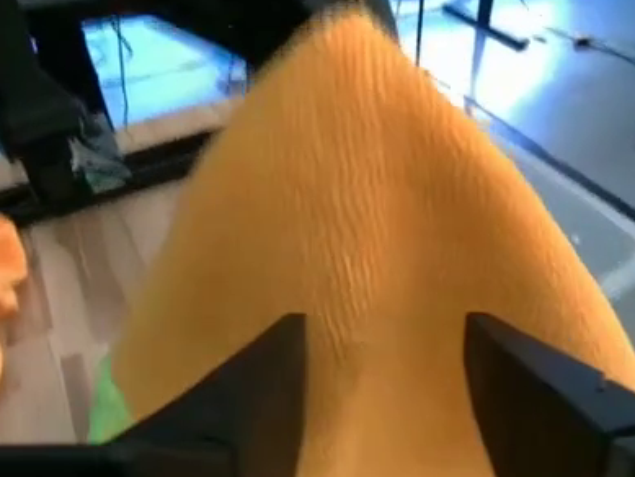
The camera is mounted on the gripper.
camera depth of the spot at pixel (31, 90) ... 55.8 centimeters.
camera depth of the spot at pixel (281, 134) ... 11.7 centimeters.
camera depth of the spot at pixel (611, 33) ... 316.8 centimeters.
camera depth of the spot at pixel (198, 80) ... 278.6 centimeters.
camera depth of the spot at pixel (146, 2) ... 14.3 centimeters.
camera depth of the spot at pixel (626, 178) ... 212.2 centimeters.
